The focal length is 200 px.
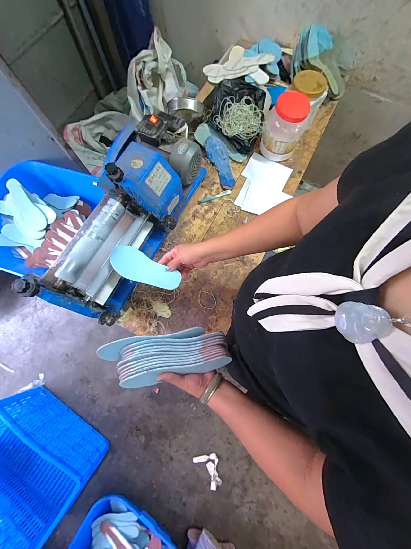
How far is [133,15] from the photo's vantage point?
1.069 meters

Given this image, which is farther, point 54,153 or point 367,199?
point 54,153

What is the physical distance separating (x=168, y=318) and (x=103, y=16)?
1.844 meters

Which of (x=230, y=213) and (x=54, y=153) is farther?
(x=54, y=153)

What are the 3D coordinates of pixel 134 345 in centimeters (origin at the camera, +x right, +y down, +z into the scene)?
(-15.3, 15.0, 43.7)

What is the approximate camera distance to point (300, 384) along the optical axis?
0.637 feet

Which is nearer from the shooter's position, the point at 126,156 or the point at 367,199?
the point at 367,199

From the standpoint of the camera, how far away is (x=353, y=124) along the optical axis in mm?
1093

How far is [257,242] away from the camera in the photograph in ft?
1.436

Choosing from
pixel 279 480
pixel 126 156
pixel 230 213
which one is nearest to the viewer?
pixel 279 480

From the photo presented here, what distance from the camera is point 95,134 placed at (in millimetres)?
1303

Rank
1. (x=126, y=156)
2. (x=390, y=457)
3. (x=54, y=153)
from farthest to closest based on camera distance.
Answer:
1. (x=54, y=153)
2. (x=126, y=156)
3. (x=390, y=457)

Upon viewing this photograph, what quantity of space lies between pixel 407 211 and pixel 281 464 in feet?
1.206

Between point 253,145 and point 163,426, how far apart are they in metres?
1.559

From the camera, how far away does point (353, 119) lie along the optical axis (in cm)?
107.1

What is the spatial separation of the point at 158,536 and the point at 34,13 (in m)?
2.691

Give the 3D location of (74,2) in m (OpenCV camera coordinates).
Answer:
(-0.731, -1.513, 1.097)

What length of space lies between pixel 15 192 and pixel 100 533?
172.1 centimetres

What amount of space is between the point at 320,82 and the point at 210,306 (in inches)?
35.39

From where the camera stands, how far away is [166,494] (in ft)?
3.784

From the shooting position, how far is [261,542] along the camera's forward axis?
1.098 meters

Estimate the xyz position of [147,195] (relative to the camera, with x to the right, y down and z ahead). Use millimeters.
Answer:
(-168, -228, 578)

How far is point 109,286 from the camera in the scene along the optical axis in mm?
631
